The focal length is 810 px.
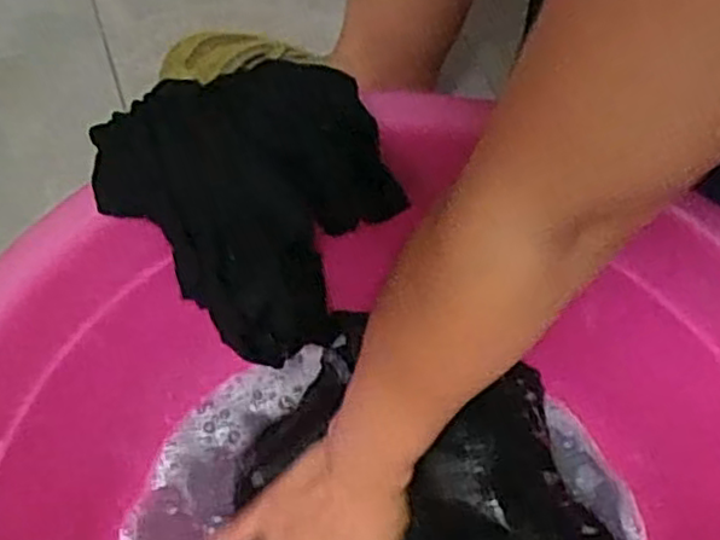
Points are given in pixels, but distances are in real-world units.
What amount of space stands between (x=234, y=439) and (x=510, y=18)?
0.412 meters

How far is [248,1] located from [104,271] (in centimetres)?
38.7

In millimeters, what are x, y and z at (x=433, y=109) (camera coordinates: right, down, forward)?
(38, -85, 429)

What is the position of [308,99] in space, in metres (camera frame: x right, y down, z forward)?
(-0.026, -0.087, 0.414)

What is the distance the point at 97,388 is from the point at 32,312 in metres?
0.171

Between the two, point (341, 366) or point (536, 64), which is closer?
point (536, 64)

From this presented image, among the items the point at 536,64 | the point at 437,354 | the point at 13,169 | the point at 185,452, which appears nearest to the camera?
the point at 536,64

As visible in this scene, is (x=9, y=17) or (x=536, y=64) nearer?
(x=536, y=64)

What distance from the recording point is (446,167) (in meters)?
0.444

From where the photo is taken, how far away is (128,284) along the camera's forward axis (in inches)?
17.02

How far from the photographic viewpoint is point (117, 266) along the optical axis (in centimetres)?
42.0

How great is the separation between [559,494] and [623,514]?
0.281 ft

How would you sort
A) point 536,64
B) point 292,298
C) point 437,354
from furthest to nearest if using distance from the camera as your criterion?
1. point 292,298
2. point 437,354
3. point 536,64

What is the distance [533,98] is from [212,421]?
13.96 inches

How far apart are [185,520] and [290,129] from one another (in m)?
0.273

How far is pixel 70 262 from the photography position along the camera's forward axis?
39.5 cm

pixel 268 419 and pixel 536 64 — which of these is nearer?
pixel 536 64

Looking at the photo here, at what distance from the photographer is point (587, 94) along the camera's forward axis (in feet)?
0.843

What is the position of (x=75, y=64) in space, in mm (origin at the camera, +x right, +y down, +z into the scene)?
(-249, -180, 696)

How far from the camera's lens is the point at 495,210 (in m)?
0.300

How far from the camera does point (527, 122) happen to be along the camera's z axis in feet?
0.911

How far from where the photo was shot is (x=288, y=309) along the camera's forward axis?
17.82 inches

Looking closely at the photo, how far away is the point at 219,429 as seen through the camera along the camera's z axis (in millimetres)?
546
